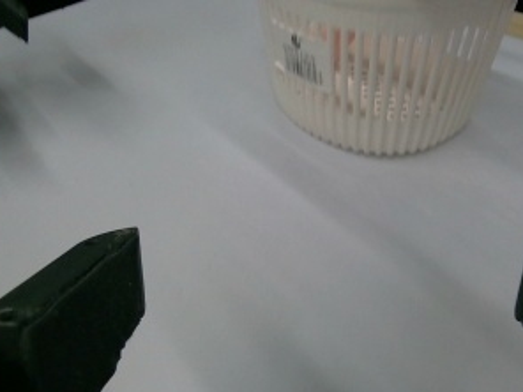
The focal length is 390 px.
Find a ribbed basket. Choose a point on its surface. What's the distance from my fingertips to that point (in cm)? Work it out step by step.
Where the fingertips would meet: at (321, 234), depth ~ 11.2 cm
Ribbed basket: at (380, 66), depth ~ 20.0 cm
Ahead = object depth - fingertip depth = 20.0 - 11.2 = 8.8 cm
Right of the fingertips ~ 3.8 cm
Down from the fingertips ~ -8.2 cm
Total distance = sqrt(ahead**2 + right**2 + down**2) = sqrt(8.8**2 + 3.8**2 + (-8.2)**2) = 12.6 cm
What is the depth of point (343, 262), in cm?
20.1
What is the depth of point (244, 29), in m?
0.381
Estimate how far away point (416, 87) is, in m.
0.204
